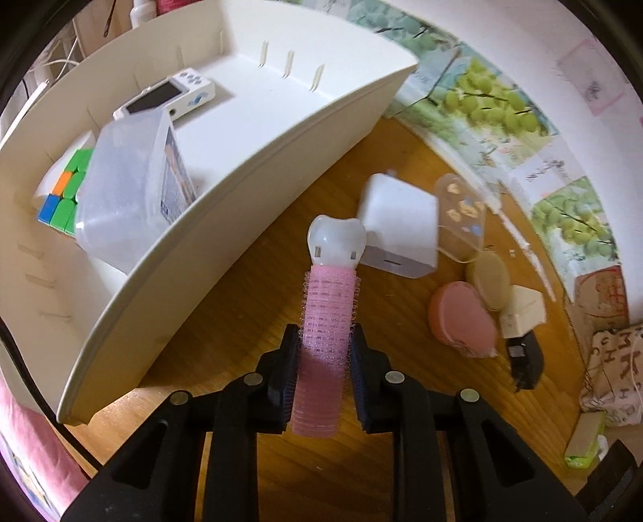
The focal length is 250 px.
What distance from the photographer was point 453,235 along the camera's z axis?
160 millimetres

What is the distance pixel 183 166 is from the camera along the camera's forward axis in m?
0.101

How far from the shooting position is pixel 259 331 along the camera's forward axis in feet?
0.460

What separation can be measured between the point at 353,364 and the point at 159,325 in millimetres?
87

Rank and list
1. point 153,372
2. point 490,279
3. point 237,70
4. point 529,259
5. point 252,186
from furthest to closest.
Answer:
point 529,259, point 237,70, point 490,279, point 153,372, point 252,186

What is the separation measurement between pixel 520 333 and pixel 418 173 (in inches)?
6.79

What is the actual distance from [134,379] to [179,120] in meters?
0.206

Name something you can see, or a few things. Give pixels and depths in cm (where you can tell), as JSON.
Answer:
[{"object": "pink roller", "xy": [327, 321], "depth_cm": 10.3}, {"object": "cube", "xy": [59, 192]}, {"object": "clear box", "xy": [128, 180]}, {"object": "small game", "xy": [169, 96], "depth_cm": 14.2}, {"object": "white tray", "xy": [248, 160], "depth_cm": 6.9}]

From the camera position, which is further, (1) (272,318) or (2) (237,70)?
(2) (237,70)

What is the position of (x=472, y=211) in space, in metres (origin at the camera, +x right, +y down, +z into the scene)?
(0.119, -0.046, 0.167)

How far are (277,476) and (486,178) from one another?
13.53 inches

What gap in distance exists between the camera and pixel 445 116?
0.244 meters

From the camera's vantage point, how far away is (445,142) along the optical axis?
0.224 meters

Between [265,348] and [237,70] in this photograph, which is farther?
[237,70]

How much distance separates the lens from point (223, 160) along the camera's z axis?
163mm

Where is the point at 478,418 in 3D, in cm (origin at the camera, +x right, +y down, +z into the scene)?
(4.6, 4.4, 5.2)

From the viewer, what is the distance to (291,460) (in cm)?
12.2

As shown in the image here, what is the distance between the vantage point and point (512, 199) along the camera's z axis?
0.771 ft
